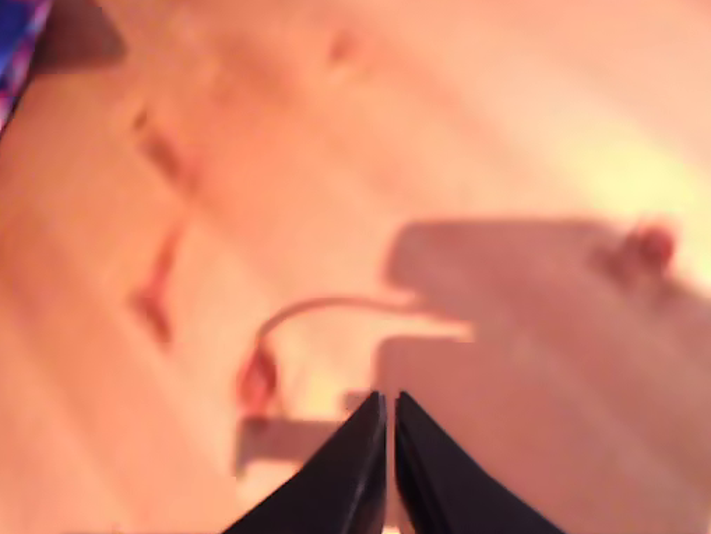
### For this image, is the camera closer to pixel (179, 118) or not, when compared with pixel (577, 295)?
No.

### Compute the norm of the vector from pixel (277, 448) to pixel (587, 44).
18.9 cm.

### What's the z-distance of pixel (587, 44) from the camera?
23.7 cm.

### I want to know how far pixel (201, 119) is from the camera.
28.3 cm.

